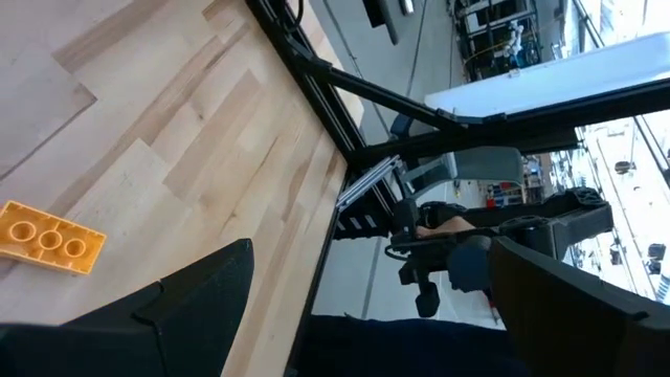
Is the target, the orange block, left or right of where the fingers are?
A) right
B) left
B
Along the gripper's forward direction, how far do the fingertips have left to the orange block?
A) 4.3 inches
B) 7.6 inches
A
